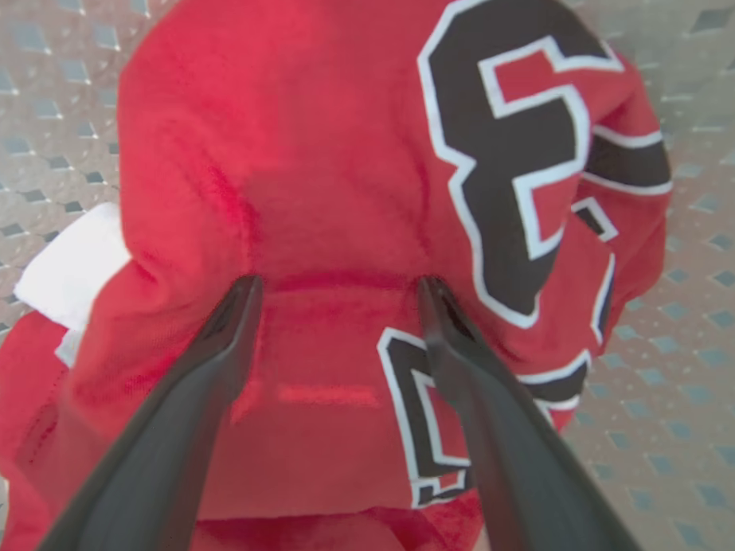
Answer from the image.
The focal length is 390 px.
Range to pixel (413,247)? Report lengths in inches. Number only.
4.1
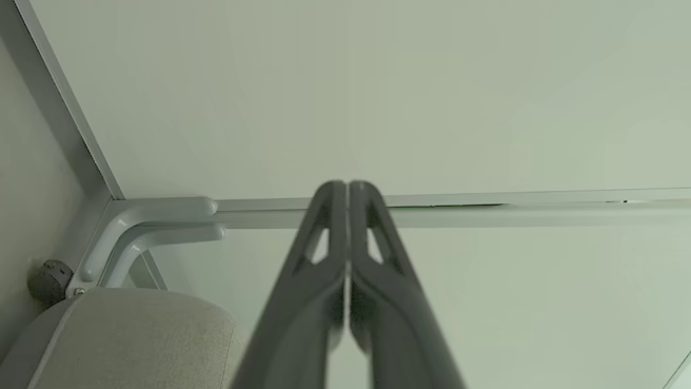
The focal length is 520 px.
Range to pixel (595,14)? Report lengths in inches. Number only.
25.0
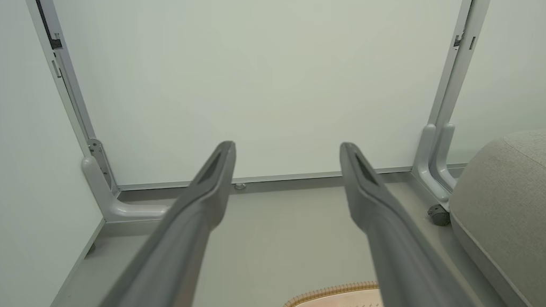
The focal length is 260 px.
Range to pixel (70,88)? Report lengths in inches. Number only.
23.8
